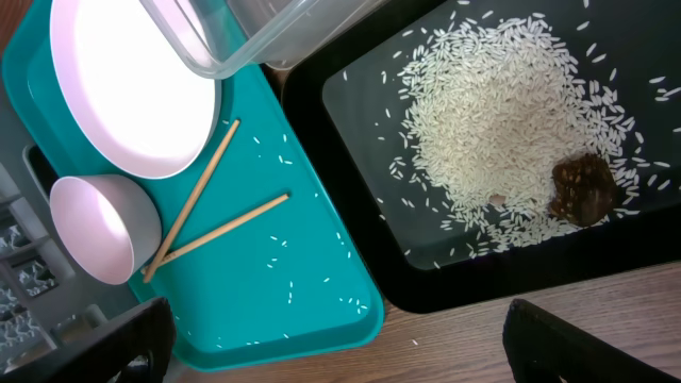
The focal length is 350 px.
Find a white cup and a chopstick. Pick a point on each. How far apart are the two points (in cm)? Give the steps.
White cup: at (123, 214), depth: about 31.9 cm
Chopstick: at (211, 166), depth: about 31.0 cm
Difference across the image: about 9.6 cm
Depth difference = 31.9 - 31.0 = 0.9 cm
Straight-line distance = sqrt(difference across the image^2 + depth difference^2) = sqrt(9.6^2 + 0.9^2) = 9.6 cm
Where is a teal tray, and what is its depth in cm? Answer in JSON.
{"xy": [242, 328], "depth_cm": 37.5}
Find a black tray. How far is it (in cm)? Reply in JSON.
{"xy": [620, 246], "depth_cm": 20.8}
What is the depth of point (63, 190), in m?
0.350
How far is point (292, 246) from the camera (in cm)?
31.0
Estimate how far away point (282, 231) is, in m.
0.309
